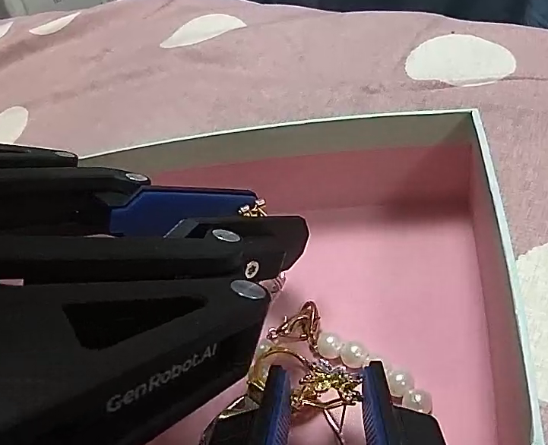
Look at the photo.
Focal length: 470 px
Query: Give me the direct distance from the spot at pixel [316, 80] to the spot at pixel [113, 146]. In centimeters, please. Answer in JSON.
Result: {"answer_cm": 12.9}
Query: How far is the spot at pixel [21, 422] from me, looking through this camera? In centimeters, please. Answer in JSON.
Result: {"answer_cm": 3.8}
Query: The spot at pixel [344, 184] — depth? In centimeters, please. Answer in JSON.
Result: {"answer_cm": 19.1}
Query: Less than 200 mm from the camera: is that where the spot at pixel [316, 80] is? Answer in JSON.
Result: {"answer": false}
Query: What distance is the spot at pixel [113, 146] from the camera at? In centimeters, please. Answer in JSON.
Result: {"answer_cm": 27.4}
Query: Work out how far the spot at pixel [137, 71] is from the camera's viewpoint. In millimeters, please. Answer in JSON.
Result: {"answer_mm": 331}
